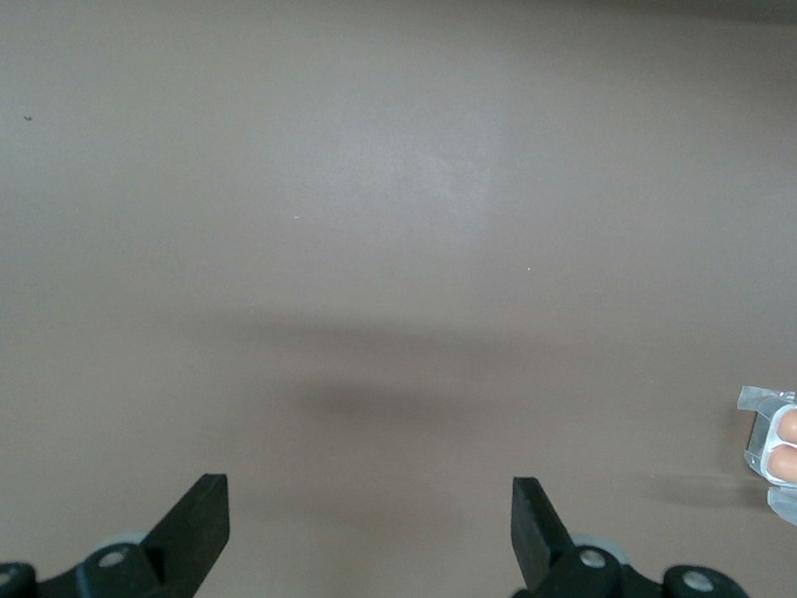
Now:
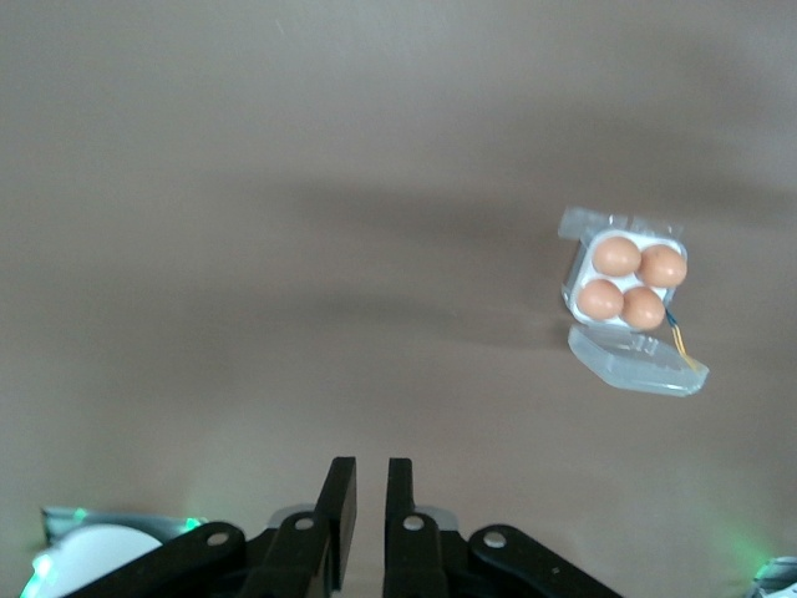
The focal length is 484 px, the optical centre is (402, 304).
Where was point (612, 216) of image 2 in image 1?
[785, 392]
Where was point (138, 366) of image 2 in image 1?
[383, 530]
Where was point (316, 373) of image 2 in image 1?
hidden
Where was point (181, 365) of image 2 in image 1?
[419, 528]
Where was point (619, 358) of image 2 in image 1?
out of view
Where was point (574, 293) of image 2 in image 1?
[763, 458]
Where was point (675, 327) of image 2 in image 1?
out of view
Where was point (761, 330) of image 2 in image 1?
out of view
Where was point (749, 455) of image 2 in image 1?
out of view
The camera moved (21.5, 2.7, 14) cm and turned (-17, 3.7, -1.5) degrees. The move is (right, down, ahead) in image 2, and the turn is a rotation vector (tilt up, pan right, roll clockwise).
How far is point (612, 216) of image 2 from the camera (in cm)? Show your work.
Match in image 1: (785, 392)
Lens distortion: small
With the camera's turn undone = (785, 392) rotated by (17, -3.7, 1.5) degrees = (732, 255)
Disparity in x = 732 - 612 = 120 px
Pixels from centre = 732 - 402 = 330 px
Depth = (focal length × move right - pixels from centre × move ahead) / disparity = (484 × 21.5 - 330 × 14) / 120 = (10406 - 4620) / 120 = 5786 / 120 = 48.2 cm
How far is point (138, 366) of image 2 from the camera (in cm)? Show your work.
Match in image 1: (383, 530)
Lens distortion: small
With the camera's turn undone = (383, 530) rotated by (17, -3.7, 1.5) degrees = (351, 372)
Disparity in x = 351 - 138 = 213 px
Pixels from centre = 351 - 402 = -51 px
Depth = (focal length × move right - pixels from centre × move ahead) / disparity = (484 × 21.5 - (-51) × 14) / 213 = (10406 - (-714)) / 213 = 11120 / 213 = 52.2 cm
